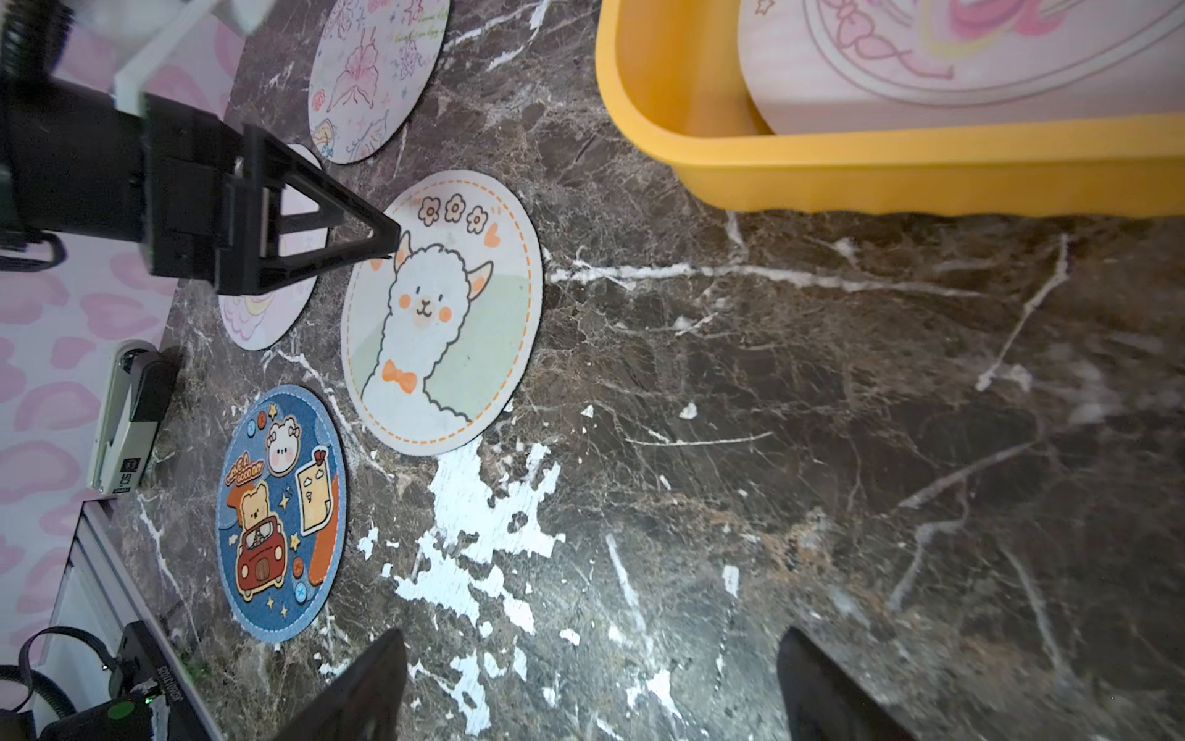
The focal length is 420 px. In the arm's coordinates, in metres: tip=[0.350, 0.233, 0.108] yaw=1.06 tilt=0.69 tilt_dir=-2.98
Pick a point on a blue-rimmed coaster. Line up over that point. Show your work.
Blue-rimmed coaster: pixel (282, 514)
Where the gripper would land: (702, 508)
Gap right in the picture ≈ -0.322 m
Gap up in the picture ≈ -0.042 m
Picture right, in the arm's axes = (cos(yaw), sin(yaw)) = (cos(1.06), sin(1.06)) = (0.489, 0.872)
Picture up, in the arm's axes = (-sin(yaw), cos(yaw)) = (-0.872, 0.489)
Move = gap right × picture right + gap up × picture up = -0.322 × (0.489, 0.872) + (-0.042) × (-0.872, 0.489) = (-0.121, -0.301) m
Goal = tip + move = (0.350, 0.233) + (-0.121, -0.301) = (0.229, -0.068) m
Distance to move = √((-0.121)² + (-0.301)²) = 0.324 m
Already lined up (within 0.02 m)? 0.324 ≥ 0.02, so no
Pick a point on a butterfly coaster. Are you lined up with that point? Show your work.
Butterfly coaster: pixel (378, 70)
Where the gripper would land: (702, 508)
Gap right in the picture ≈ -0.254 m
Gap up in the picture ≈ 0.286 m
Picture right, in the arm's axes = (cos(yaw), sin(yaw)) = (cos(1.06), sin(1.06)) = (0.489, 0.872)
Picture up, in the arm's axes = (-sin(yaw), cos(yaw)) = (-0.872, 0.489)
Move = gap right × picture right + gap up × picture up = -0.254 × (0.489, 0.872) + 0.286 × (-0.872, 0.489) = (-0.374, -0.082) m
Goal = tip + move = (0.350, 0.233) + (-0.374, -0.082) = (-0.024, 0.151) m
Distance to move = √((-0.374)² + (-0.082)²) = 0.383 m
Lined up (within 0.02 m)? 0.383 ≥ 0.02, so no
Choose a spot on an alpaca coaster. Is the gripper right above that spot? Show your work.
Alpaca coaster: pixel (442, 313)
Where the gripper would land: (702, 508)
Gap right in the picture ≈ -0.167 m
Gap up in the picture ≈ 0.095 m
Picture right, in the arm's axes = (cos(yaw), sin(yaw)) = (cos(1.06), sin(1.06)) = (0.489, 0.872)
Picture up, in the arm's axes = (-sin(yaw), cos(yaw)) = (-0.872, 0.489)
Move = gap right × picture right + gap up × picture up = -0.167 × (0.489, 0.872) + 0.095 × (-0.872, 0.489) = (-0.165, -0.099) m
Goal = tip + move = (0.350, 0.233) + (-0.165, -0.099) = (0.185, 0.134) m
Distance to move = √((-0.165)² + (-0.099)²) = 0.192 m
Lined up (within 0.02 m)? 0.192 ≥ 0.02, so no
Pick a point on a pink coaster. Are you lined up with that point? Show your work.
Pink coaster: pixel (962, 57)
Where the gripper would land: (702, 508)
Gap right in the picture ≈ 0.092 m
Gap up in the picture ≈ 0.156 m
Picture right, in the arm's axes = (cos(yaw), sin(yaw)) = (cos(1.06), sin(1.06)) = (0.489, 0.872)
Picture up, in the arm's axes = (-sin(yaw), cos(yaw)) = (-0.872, 0.489)
Move = gap right × picture right + gap up × picture up = 0.092 × (0.489, 0.872) + 0.156 × (-0.872, 0.489) = (-0.091, 0.157) m
Goal = tip + move = (0.350, 0.233) + (-0.091, 0.157) = (0.259, 0.390) m
Distance to move = √((-0.091)² + 0.157²) = 0.181 m
Lined up (within 0.02 m)? 0.181 ≥ 0.02, so no
